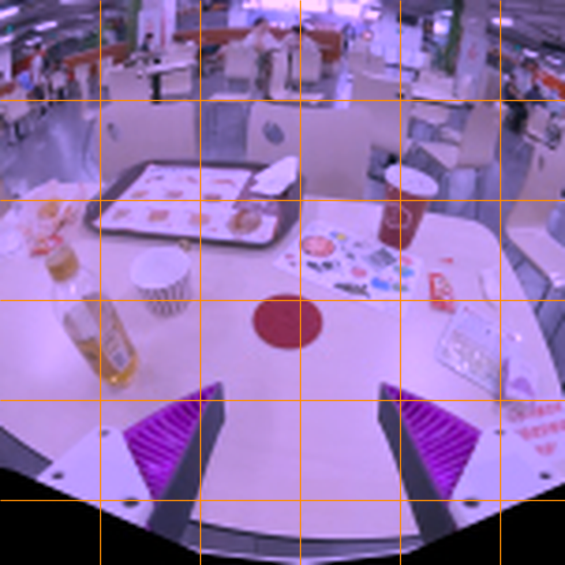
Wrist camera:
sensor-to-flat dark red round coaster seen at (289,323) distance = 42 cm
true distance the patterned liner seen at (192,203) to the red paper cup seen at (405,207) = 39 cm
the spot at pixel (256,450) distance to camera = 30 cm
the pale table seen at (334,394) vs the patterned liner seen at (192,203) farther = the patterned liner
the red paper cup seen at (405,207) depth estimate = 48 cm
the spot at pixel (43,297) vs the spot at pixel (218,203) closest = the spot at pixel (43,297)
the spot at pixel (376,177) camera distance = 231 cm
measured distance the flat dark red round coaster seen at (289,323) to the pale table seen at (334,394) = 11 cm
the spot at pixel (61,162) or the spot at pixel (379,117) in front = the spot at pixel (379,117)
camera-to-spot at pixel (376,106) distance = 155 cm
